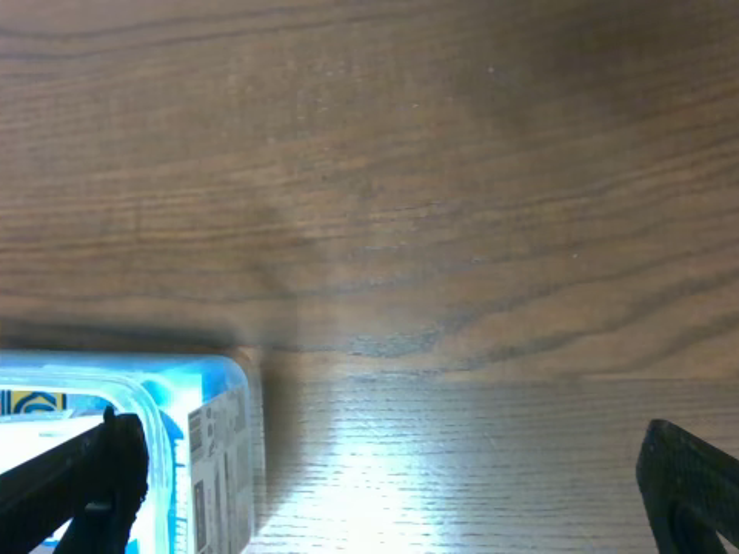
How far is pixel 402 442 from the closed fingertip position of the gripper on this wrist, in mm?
178

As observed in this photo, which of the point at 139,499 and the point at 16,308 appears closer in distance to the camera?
the point at 139,499

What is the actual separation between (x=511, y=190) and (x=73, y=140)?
0.864ft

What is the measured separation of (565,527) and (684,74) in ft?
0.740

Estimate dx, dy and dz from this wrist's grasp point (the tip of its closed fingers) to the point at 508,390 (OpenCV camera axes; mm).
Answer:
(67, 23, 155)

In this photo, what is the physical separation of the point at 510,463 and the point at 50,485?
22.3cm

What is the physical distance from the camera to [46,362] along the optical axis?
0.285 metres

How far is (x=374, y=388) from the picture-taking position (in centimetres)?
26.8

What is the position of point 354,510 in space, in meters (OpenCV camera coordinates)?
(-0.008, 0.127, 0.273)

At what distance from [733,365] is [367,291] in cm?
17.8

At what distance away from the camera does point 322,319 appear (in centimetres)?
27.4

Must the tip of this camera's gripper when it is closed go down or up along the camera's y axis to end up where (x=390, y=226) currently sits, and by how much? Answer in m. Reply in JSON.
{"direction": "up", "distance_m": 0.061}

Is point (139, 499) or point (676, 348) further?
point (676, 348)

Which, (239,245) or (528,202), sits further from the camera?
(239,245)

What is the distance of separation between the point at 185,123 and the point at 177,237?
66mm

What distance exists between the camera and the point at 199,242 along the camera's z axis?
0.955 ft

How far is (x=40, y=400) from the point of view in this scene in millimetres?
277

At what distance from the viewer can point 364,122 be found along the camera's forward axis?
0.264m

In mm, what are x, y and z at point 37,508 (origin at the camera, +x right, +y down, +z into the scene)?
(-45, 32, 70)

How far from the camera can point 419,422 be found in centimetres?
26.2

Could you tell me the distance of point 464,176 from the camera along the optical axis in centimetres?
25.2

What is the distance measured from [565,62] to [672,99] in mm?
52

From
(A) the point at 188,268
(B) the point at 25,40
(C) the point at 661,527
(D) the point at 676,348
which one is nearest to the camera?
(C) the point at 661,527

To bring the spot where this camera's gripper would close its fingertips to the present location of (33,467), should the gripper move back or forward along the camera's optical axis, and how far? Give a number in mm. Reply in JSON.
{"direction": "back", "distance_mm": 20}

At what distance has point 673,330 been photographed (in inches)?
9.00

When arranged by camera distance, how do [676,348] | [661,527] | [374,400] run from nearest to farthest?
[661,527] → [676,348] → [374,400]

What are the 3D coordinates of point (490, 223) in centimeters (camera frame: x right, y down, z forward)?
(6.1, -2.7, 24.9)
